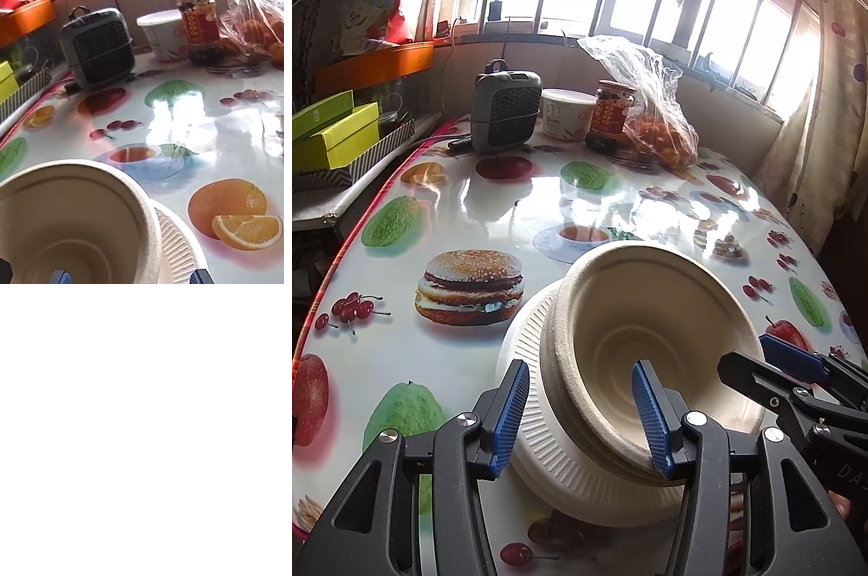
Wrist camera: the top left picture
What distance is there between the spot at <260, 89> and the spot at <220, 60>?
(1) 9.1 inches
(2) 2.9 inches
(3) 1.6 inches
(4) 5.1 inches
(4)
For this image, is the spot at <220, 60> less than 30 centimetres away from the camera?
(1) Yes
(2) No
(2)
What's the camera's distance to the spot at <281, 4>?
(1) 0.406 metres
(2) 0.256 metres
(1)
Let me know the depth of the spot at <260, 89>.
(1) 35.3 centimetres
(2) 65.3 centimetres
(1)
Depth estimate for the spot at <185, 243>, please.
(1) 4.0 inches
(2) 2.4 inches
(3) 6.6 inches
(3)
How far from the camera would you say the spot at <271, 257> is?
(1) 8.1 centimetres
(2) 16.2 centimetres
(2)
